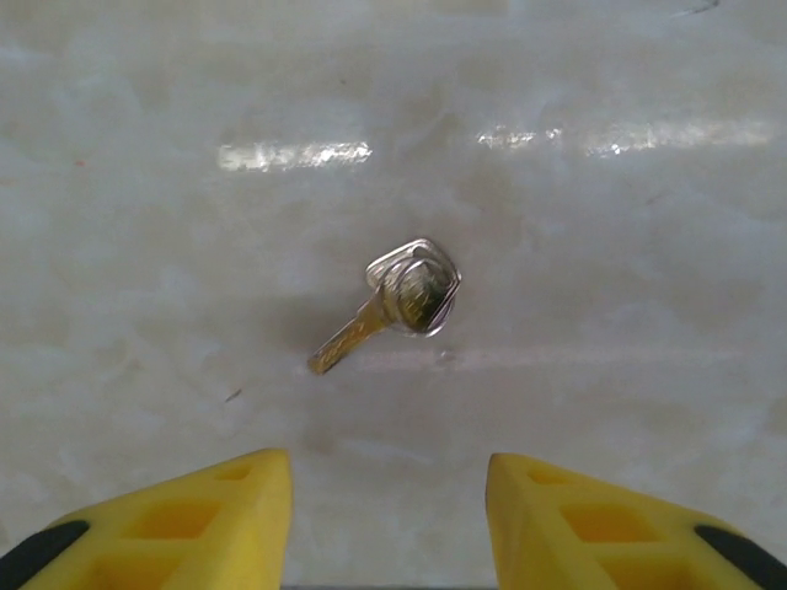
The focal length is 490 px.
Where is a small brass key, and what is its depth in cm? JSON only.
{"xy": [413, 279], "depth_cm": 13.5}
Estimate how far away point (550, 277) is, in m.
0.133
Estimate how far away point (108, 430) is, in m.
0.158
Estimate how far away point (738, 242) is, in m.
0.127
